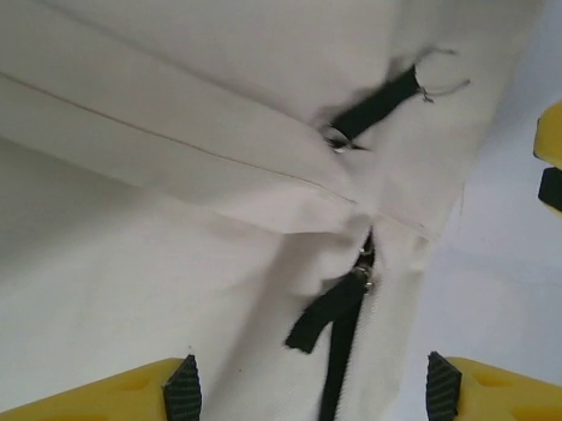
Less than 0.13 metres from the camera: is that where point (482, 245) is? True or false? false
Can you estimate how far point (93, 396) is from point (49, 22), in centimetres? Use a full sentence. A straight line from point (49, 22) to point (93, 396) would be 10.4 centimetres long.
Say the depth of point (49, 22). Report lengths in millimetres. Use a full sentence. Relative to the camera, point (49, 22) sits at a depth of 132 millimetres.
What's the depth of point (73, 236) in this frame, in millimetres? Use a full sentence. Point (73, 236) sits 133 millimetres from the camera.
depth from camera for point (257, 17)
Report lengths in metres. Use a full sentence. In this image, the depth of point (257, 17) is roughly 0.155 metres.
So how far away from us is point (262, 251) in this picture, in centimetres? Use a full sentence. Relative to the camera, point (262, 251) sits at a depth of 16.5 centimetres.
